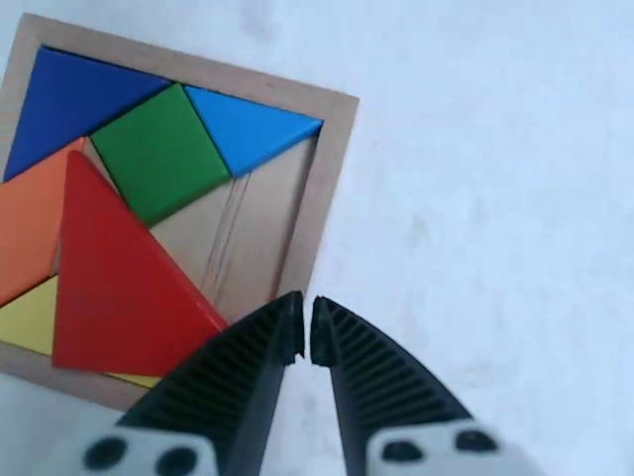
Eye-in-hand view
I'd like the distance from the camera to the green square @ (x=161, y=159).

Estimated at 15.1 cm.

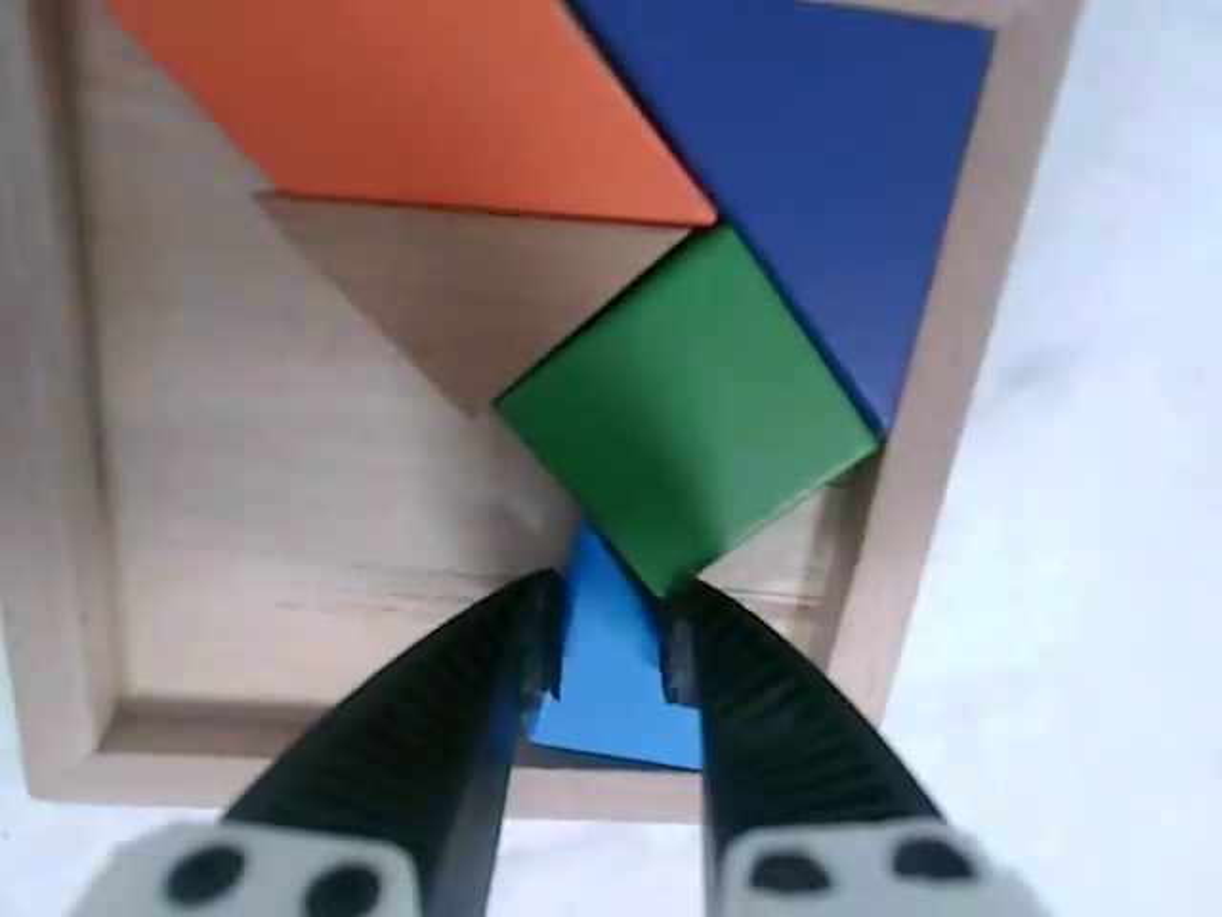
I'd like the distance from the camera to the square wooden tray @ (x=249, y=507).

Estimated at 11.8 cm.

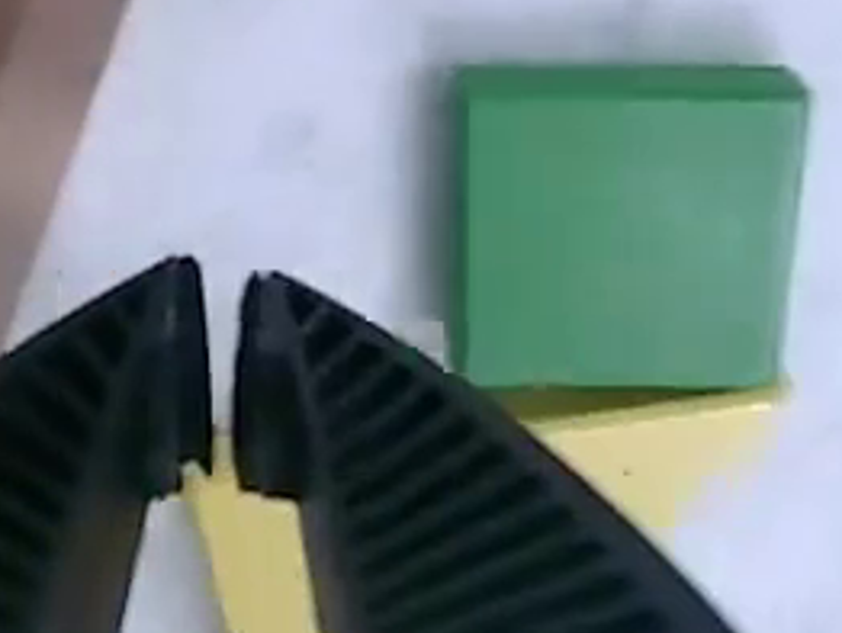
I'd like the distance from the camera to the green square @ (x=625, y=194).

Estimated at 15.3 cm.

